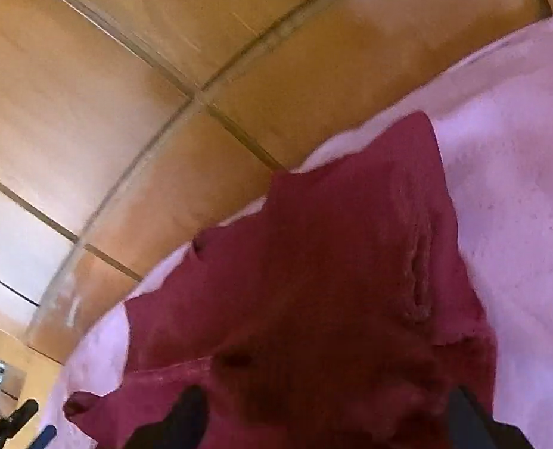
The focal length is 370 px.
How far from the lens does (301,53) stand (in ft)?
1.23

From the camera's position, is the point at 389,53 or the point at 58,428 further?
the point at 58,428

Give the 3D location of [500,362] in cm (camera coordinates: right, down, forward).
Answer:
(10.5, 6.1, 14.1)

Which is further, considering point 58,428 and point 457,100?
point 58,428

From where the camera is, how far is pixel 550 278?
146mm

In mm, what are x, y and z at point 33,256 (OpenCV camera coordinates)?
(-533, 39, 685)

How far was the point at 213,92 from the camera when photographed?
1.380 feet

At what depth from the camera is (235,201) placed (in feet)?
1.78

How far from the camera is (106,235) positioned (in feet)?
2.03

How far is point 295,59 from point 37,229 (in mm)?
568

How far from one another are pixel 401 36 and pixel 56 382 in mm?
1027

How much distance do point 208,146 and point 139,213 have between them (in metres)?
0.18

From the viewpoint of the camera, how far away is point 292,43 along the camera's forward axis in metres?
0.37

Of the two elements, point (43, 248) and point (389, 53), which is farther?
point (43, 248)

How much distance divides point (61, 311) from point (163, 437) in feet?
3.08

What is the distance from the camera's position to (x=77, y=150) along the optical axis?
492 mm

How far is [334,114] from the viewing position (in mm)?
425
